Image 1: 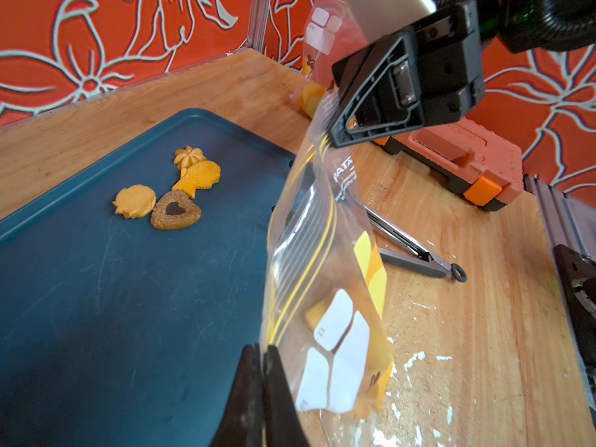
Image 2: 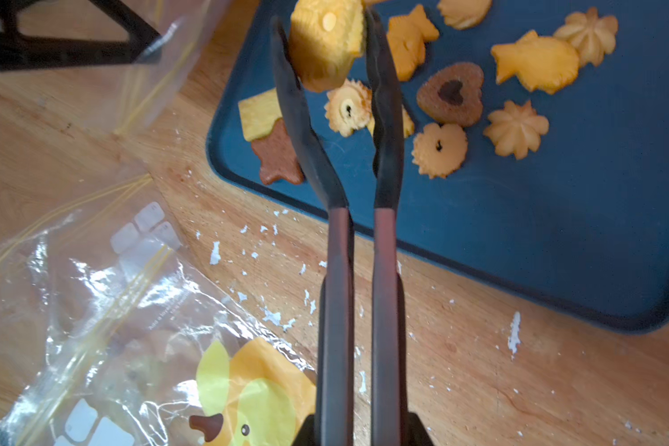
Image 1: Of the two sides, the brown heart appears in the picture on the left.
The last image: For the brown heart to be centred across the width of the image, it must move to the left.
